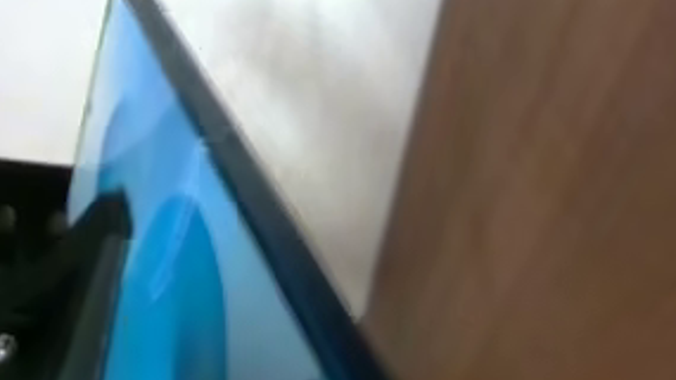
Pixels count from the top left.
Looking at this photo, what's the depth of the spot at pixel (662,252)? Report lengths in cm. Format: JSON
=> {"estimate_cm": 37.4}
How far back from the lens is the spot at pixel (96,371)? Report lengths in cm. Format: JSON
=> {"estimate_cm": 16.9}
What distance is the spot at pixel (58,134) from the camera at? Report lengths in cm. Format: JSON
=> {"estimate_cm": 47.8}
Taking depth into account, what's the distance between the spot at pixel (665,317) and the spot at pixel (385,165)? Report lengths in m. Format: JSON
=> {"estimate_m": 0.287}
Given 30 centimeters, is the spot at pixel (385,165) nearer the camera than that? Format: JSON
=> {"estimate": false}
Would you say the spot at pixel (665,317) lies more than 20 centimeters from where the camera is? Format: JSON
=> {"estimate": true}
